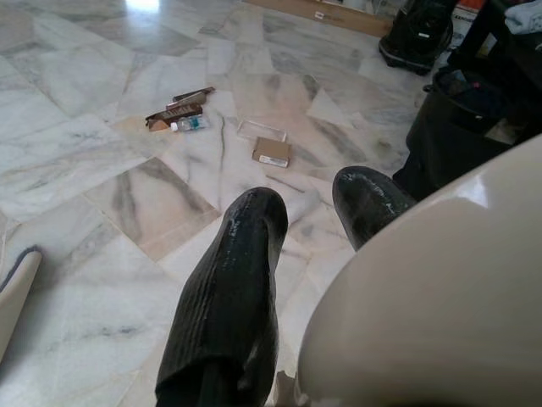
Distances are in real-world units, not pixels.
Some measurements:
Prompt: I'd like to know the distance between the point at column 106, row 316 and the point at column 160, row 292.
Response: 0.124 meters or so.

Prompt: How far into the scene is the point at column 118, row 154, counting from the camera?
Response: The point at column 118, row 154 sits about 1.072 meters away.

Prompt: What's the z-distance of the point at column 372, row 183 from the camera?
Response: 0.094 meters, roughly.

Prompt: The point at column 118, row 154 from the point at column 372, row 183, distance?
Response: Straight line: 1.108 meters.

Prompt: Which of these two is further from the camera: the point at column 427, row 372, the point at column 160, row 292?
Response: the point at column 160, row 292

Prompt: From this vantage point, how far off is the point at column 106, row 316?
Response: Estimated at 0.763 meters.

Prompt: Say how far the point at column 160, row 329 is from the point at column 279, row 164.
Response: I'd say 0.635 meters.

Prompt: What is the distance between the camera and the point at column 160, row 329?
Response: Roughly 0.768 meters.

